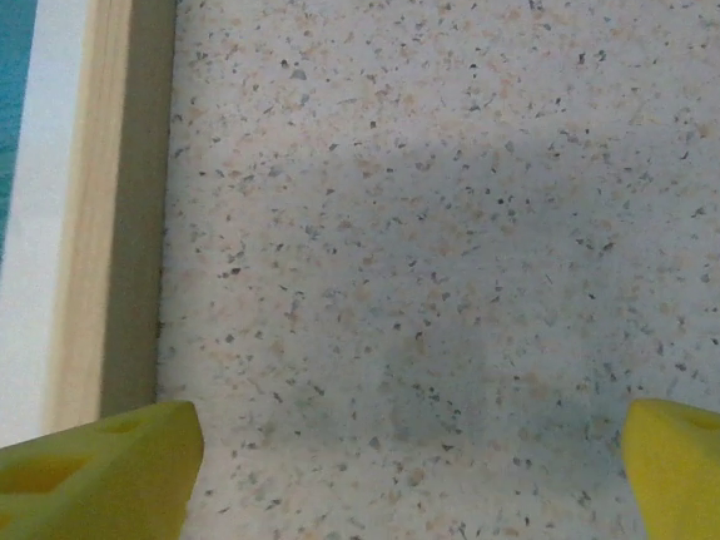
Taken left-right from the claw, the white mat strip seen at (50, 189) is located 4.6 inches left.
Measured along the approach axis, the fingertips are short of the white mat strip seen at (50, 189) by 3.2 inches.
The up/down offset of the white mat strip seen at (50, 189) from the tool axis, in the gripper's frame, is 0.7 inches up.
